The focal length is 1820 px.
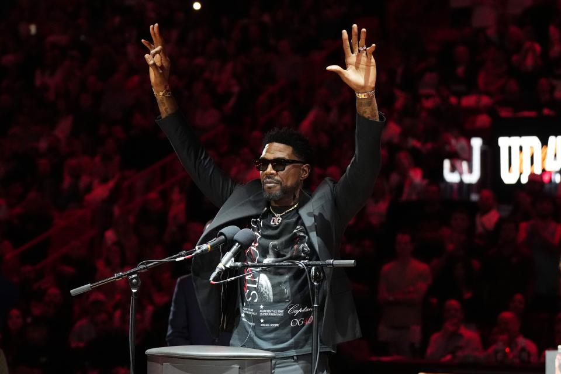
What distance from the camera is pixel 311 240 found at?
7832mm

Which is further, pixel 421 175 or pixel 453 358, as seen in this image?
pixel 421 175

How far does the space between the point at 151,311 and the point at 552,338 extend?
349 cm

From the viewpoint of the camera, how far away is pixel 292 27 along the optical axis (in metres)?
25.3

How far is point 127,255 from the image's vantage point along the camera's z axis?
1772cm

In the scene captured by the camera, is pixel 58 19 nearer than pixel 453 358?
No

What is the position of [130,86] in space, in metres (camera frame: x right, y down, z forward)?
(-1.94, -1.29, 23.44)

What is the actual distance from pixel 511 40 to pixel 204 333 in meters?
10.8

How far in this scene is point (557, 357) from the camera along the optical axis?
666cm

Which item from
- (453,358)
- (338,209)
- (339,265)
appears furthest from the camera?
(453,358)

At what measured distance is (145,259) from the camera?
59.1 ft

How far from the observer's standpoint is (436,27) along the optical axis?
85.0 ft

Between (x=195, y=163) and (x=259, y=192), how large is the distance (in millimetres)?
453

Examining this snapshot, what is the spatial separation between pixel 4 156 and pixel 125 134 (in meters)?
1.47

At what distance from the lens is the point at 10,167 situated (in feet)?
70.6

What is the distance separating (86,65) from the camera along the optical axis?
24703mm

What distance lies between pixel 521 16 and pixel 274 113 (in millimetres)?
3261

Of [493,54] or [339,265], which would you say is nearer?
[339,265]

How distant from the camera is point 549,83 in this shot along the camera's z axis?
753 inches

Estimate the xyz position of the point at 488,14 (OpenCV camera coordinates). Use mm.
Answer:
(2633, -2181, 23062)

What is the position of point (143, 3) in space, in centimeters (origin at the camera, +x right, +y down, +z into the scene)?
(-209, -281, 2781)

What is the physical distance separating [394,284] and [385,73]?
21.2 feet

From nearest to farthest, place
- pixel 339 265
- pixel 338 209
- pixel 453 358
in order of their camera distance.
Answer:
pixel 339 265 → pixel 338 209 → pixel 453 358
